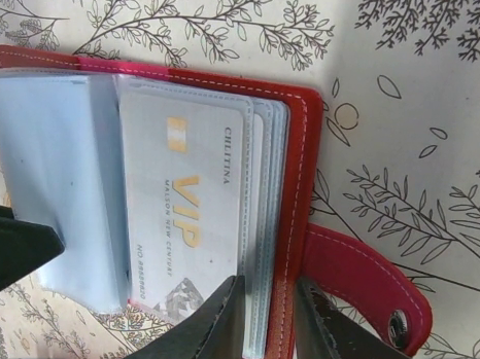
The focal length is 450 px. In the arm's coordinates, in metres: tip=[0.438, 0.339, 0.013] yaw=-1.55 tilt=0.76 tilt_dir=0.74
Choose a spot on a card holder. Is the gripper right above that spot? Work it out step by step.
Card holder: at (316, 252)
Going straight down, the gripper lands at: (270, 282)
Gap right in the image ≈ 0.014 m
Gap up in the image ≈ 0.013 m
Image right, in the arm's axes = (cos(yaw), sin(yaw)) = (cos(-1.55), sin(-1.55)) = (0.021, -1.000)
Image up, in the arm's axes = (-sin(yaw), cos(yaw)) = (1.000, 0.021)
Move = gap right × image right + gap up × image up = 0.014 × (0.021, -1.000) + 0.013 × (1.000, 0.021) = (0.013, -0.014) m
New position = tip + move = (0.438, 0.339) + (0.013, -0.014) = (0.451, 0.325) m
Length of the move = √(0.013² + (-0.014)²) = 0.019 m
Lined up (within 0.02 m)? 0.019 < 0.02, so yes
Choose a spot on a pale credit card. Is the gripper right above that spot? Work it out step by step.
Pale credit card: at (183, 134)
Going straight down, the gripper lands at: (270, 282)
Gap right in the image ≈ -0.031 m
Gap up in the image ≈ 0.049 m
Image right, in the arm's axes = (cos(yaw), sin(yaw)) = (cos(-1.55), sin(-1.55)) = (0.021, -1.000)
Image up, in the arm's axes = (-sin(yaw), cos(yaw)) = (1.000, 0.021)
Move = gap right × image right + gap up × image up = -0.031 × (0.021, -1.000) + 0.049 × (1.000, 0.021) = (0.048, 0.032) m
New position = tip + move = (0.438, 0.339) + (0.048, 0.032) = (0.486, 0.371) m
Length of the move = √(0.048² + 0.032²) = 0.058 m
Lined up (within 0.02 m)? 0.058 ≥ 0.02, so no
